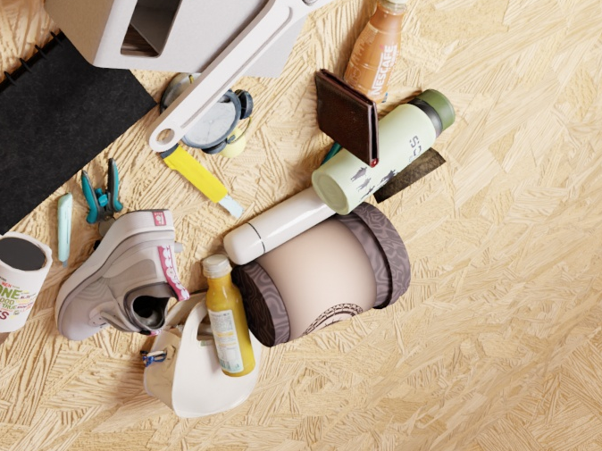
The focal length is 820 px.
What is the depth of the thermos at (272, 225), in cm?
119.7
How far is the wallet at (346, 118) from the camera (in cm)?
107.5
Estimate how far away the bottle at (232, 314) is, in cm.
120.9
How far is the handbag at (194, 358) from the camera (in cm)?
127.9
